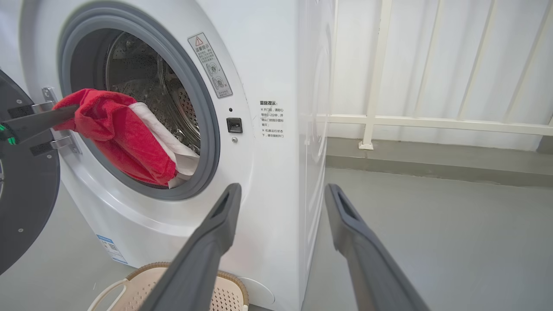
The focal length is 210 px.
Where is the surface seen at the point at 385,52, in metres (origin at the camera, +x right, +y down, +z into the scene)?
(0.554, -0.604, 1.042)

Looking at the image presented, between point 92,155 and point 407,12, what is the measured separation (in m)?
1.329

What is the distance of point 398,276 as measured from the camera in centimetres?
6.1

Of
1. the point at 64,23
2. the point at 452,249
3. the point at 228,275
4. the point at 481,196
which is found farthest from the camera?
the point at 481,196

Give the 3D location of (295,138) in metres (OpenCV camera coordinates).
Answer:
(0.026, -0.045, 0.273)

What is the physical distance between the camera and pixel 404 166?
1.054 m

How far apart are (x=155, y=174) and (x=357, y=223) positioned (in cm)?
32.2

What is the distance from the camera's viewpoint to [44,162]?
0.411m

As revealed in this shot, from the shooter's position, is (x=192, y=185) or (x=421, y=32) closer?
(x=192, y=185)

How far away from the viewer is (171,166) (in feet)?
1.090

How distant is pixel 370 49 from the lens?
103.9cm

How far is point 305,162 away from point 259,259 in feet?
0.724

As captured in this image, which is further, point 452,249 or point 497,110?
point 497,110

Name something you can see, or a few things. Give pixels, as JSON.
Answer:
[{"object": "washing machine door", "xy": [21, 195]}]

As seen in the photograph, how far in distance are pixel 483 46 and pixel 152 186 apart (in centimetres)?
131.7

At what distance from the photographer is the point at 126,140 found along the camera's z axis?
29.2 centimetres

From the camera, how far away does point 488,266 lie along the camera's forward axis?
0.597 metres

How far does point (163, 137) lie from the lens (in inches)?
12.97
